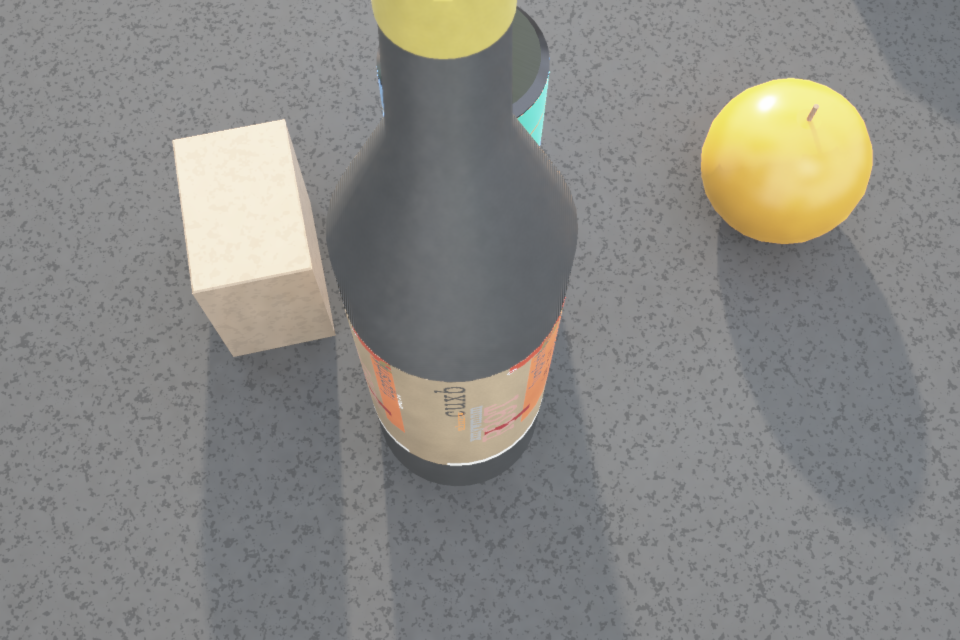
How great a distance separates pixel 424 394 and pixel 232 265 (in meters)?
0.13

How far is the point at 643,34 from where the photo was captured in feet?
1.80

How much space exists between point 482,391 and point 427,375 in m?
0.03

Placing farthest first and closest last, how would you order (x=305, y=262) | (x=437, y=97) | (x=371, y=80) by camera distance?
1. (x=371, y=80)
2. (x=305, y=262)
3. (x=437, y=97)

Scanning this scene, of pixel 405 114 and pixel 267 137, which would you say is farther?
pixel 267 137

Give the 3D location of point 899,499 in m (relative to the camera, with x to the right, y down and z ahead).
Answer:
(0.195, 0.083, 0.447)

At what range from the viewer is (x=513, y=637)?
1.384ft

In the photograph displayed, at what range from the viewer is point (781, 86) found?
45.3cm

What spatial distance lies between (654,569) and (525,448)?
79 mm

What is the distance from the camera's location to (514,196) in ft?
0.82

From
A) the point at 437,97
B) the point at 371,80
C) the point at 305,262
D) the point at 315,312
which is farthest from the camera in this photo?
the point at 371,80

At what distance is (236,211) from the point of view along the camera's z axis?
1.357 feet

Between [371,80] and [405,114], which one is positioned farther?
[371,80]

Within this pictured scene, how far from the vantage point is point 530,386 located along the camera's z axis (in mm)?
349

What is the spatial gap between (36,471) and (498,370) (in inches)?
10.25

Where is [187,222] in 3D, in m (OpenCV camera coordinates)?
(-0.125, -0.042, 0.411)

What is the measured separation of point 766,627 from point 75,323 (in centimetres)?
35.7

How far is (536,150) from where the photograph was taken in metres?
0.26

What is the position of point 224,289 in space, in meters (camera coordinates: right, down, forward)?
(-0.107, -0.013, 0.403)

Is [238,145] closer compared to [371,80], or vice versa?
[238,145]

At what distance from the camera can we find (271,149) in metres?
0.43

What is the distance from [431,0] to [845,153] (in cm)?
31.4

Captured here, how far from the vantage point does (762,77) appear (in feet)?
1.76
